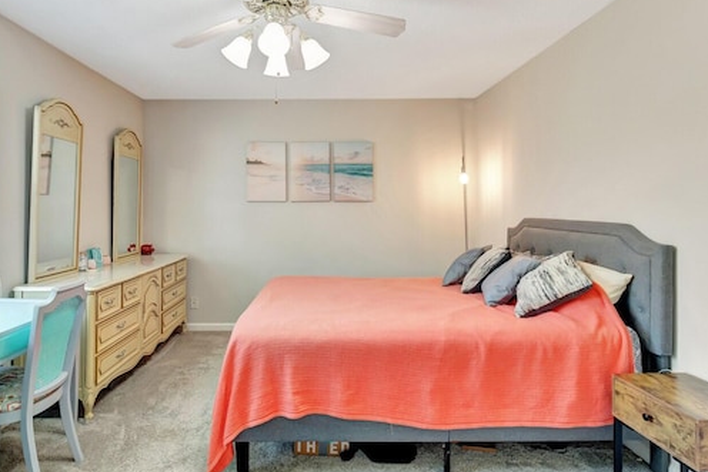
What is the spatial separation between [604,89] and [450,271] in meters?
1.61

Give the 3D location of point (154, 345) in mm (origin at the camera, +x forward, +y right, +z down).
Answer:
(3467, -1733, 947)

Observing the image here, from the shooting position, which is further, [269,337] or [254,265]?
[254,265]

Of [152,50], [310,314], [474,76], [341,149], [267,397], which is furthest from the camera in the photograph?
[341,149]

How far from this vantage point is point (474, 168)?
14.4 feet

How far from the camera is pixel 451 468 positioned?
218cm

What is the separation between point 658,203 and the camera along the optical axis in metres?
2.12

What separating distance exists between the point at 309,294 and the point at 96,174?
2170 mm

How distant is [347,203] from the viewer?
4.37 m

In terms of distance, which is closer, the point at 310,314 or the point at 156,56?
the point at 310,314

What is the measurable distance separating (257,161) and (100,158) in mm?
1463

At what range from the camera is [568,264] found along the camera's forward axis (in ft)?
7.65

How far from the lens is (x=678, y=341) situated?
2054 mm

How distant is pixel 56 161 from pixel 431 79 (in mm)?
3085

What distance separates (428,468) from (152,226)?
3.52 metres

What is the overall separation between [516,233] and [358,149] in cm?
178

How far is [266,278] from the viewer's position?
435 centimetres

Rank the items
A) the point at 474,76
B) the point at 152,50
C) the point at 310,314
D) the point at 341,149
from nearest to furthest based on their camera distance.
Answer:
1. the point at 310,314
2. the point at 152,50
3. the point at 474,76
4. the point at 341,149

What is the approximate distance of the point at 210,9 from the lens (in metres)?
2.24

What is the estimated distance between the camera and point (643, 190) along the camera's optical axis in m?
2.22

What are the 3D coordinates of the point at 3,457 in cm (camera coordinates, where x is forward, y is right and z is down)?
(208, -184, 116)

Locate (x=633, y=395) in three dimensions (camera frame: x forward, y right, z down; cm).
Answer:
(183, 117, 67)
